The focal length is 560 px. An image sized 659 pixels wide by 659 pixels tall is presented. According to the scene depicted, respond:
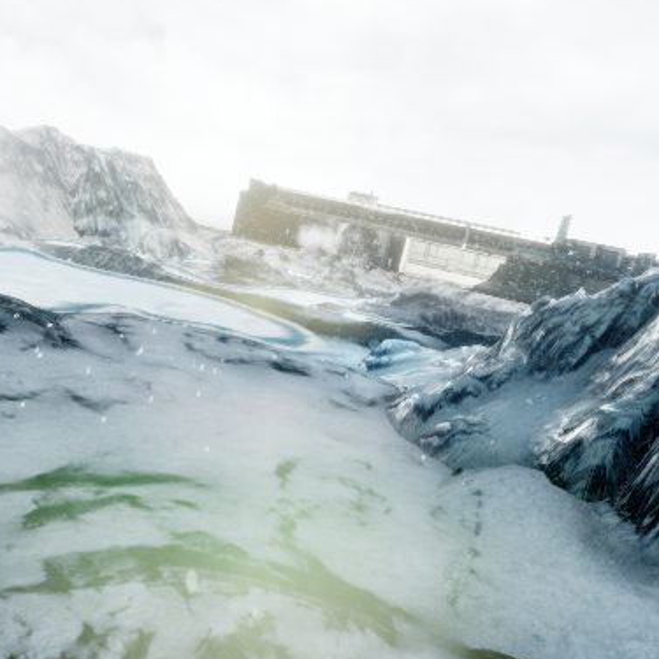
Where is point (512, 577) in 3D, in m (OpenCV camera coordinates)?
(2.04, 2.82, 6.55)

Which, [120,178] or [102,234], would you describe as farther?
[120,178]

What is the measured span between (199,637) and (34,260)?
22243mm

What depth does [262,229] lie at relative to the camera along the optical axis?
4586cm

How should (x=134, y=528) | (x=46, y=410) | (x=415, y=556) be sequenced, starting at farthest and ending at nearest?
(x=46, y=410) → (x=415, y=556) → (x=134, y=528)

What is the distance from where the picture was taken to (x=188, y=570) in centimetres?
478

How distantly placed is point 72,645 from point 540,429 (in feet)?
26.2

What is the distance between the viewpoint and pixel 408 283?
138ft

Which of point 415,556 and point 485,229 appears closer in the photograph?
point 415,556

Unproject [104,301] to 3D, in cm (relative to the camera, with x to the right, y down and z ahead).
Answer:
(-767, -95, 1840)

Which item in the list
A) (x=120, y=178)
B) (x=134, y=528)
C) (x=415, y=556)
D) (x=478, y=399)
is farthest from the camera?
(x=120, y=178)

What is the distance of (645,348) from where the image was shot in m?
9.72

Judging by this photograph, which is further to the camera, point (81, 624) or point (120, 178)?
point (120, 178)

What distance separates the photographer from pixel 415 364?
52.5 ft

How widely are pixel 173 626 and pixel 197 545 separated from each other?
1298 millimetres

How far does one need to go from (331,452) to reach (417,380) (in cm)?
555

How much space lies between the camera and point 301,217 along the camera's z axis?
4511 cm

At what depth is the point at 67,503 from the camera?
224 inches

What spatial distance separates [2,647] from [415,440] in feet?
27.4

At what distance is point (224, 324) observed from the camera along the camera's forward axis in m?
19.1

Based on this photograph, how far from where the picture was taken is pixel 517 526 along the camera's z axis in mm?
7822

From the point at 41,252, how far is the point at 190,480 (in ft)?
67.4

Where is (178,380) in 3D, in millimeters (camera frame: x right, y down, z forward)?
(-3077, 1034, 11039)
